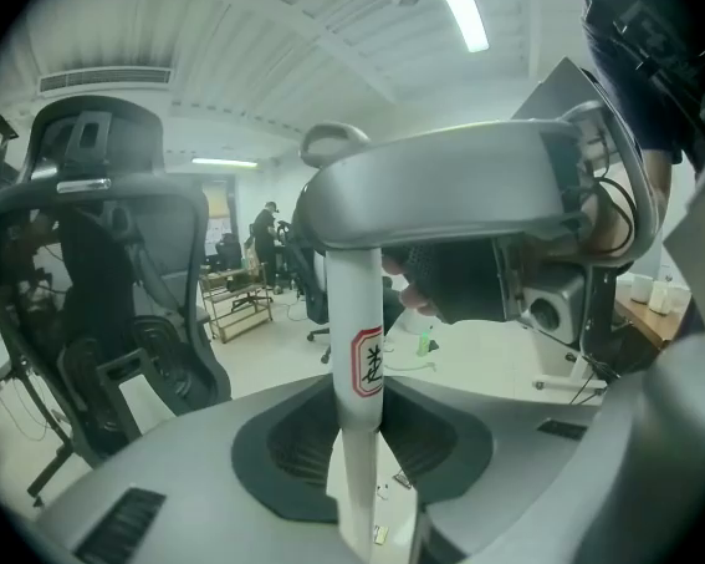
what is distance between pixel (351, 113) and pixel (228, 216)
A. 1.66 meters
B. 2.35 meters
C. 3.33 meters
C
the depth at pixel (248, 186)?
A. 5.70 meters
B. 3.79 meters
B
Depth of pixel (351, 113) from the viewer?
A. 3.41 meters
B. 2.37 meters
B
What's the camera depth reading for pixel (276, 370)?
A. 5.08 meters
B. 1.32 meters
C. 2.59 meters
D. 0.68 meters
B
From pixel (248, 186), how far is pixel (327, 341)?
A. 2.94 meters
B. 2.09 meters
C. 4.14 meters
C
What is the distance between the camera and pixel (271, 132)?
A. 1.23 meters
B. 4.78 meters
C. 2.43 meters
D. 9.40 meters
C
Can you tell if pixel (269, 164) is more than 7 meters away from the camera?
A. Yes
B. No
B
